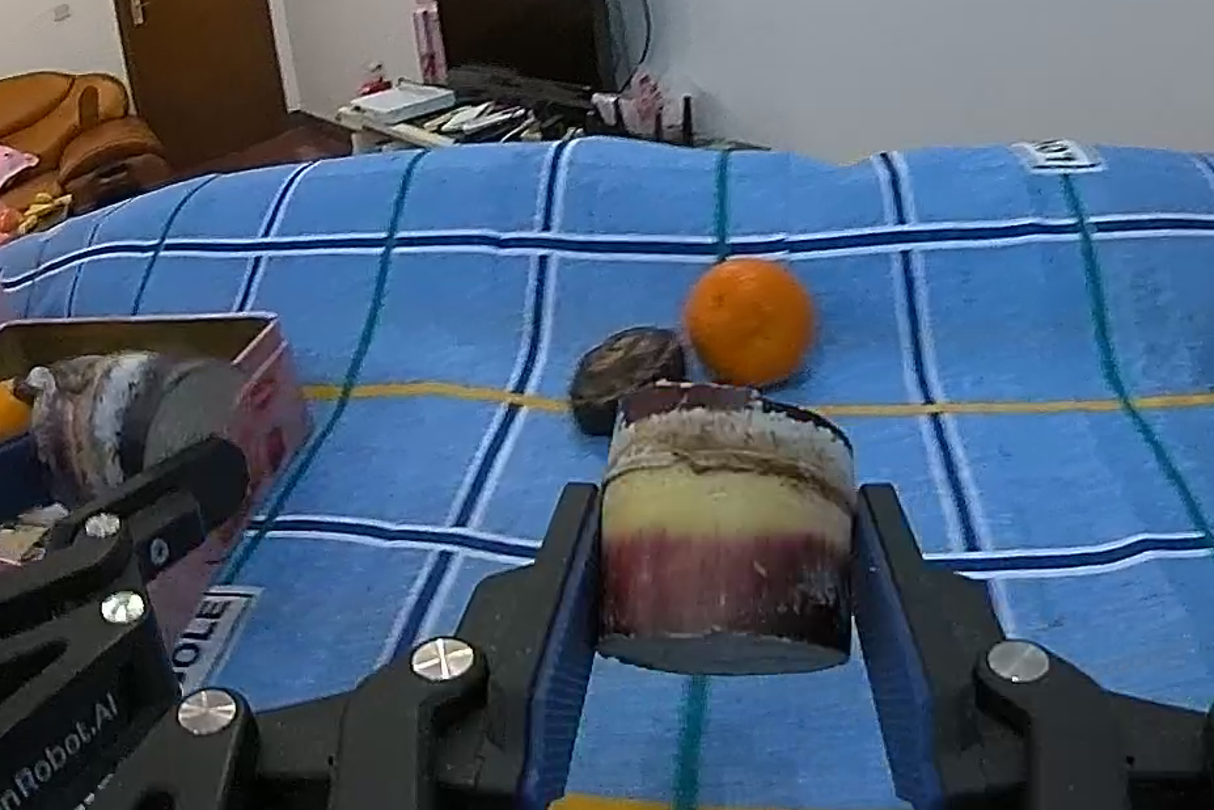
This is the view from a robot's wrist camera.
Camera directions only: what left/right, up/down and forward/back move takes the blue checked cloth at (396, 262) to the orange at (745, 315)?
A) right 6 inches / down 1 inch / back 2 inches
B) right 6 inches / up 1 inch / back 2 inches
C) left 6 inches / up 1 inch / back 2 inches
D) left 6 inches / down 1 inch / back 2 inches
A
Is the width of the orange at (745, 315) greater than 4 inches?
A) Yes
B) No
B
